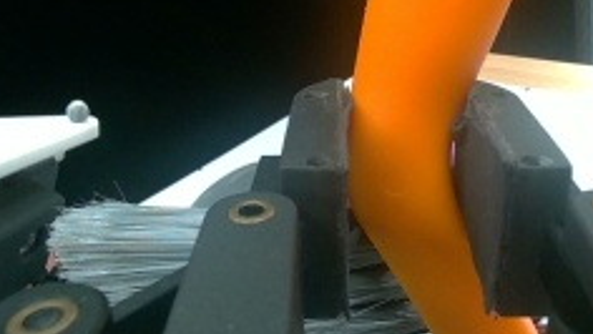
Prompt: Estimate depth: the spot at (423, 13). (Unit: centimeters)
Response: 7.9 centimeters

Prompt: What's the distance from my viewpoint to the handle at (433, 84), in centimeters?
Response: 8.5 centimeters

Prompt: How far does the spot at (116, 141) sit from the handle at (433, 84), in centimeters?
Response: 114.0 centimeters

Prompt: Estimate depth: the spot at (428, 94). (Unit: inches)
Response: 3.4 inches

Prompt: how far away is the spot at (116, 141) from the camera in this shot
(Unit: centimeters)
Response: 115.8 centimeters

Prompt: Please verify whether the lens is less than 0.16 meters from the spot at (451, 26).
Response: yep

